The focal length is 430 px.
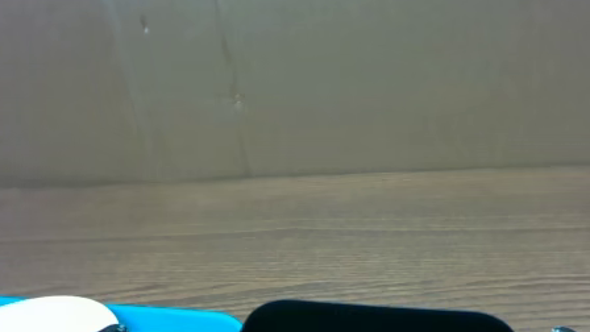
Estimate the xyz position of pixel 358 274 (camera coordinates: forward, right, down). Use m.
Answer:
(0.405, 0.062, 0.105)

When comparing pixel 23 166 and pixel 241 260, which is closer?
pixel 241 260

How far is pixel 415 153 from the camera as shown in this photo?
0.598 m

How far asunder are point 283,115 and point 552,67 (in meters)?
0.359

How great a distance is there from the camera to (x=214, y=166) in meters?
0.655

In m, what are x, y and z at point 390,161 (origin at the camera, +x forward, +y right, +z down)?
(0.610, 0.139, -0.006)

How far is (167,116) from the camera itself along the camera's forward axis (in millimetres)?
633

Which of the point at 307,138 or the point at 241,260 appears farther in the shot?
the point at 307,138

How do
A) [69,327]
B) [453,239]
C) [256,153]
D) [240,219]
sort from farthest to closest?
1. [256,153]
2. [240,219]
3. [453,239]
4. [69,327]

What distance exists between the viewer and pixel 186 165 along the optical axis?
26.02 inches

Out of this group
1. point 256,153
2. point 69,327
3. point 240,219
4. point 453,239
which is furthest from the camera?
point 256,153

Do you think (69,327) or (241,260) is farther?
(241,260)

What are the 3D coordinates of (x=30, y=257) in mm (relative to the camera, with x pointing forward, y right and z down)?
(517, -304, 107)

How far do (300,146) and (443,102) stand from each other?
20.7 centimetres

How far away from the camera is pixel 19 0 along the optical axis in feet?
1.955

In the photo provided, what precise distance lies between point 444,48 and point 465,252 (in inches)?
10.53

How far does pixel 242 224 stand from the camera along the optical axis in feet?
1.729

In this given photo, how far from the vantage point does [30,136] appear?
68.4 cm

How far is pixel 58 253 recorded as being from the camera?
518 mm

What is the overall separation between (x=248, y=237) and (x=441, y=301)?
9.18 inches

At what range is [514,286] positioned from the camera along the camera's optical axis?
0.358 m

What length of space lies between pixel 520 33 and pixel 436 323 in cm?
40.1

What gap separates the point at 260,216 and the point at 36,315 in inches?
9.80
